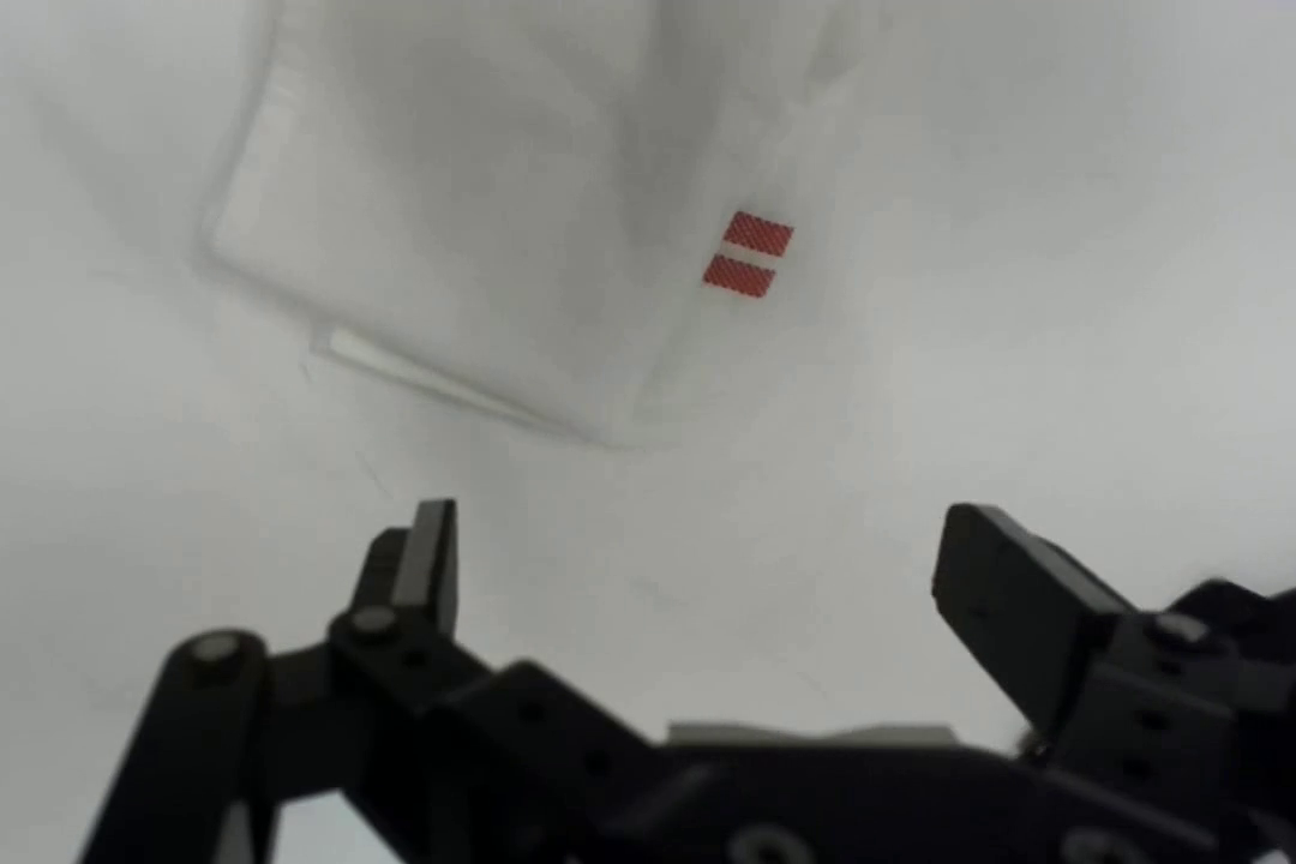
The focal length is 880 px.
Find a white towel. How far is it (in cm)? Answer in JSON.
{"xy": [509, 154], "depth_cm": 27.3}
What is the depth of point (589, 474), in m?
0.33
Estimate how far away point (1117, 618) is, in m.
0.12
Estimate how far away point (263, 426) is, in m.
0.31
